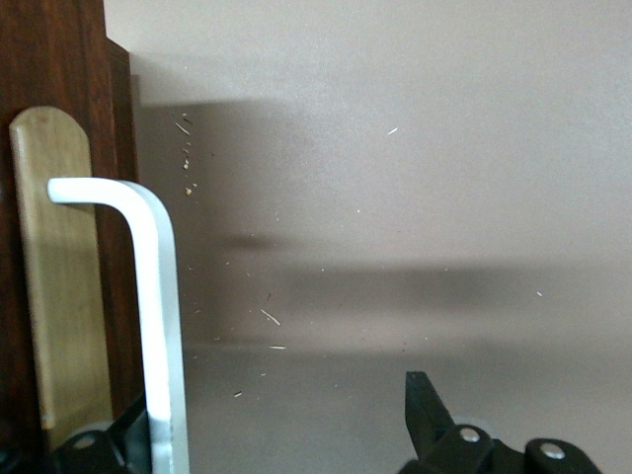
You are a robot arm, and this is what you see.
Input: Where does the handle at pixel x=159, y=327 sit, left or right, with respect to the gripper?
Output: Left.
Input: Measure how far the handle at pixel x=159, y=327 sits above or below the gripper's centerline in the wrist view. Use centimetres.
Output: Up 4.1cm.
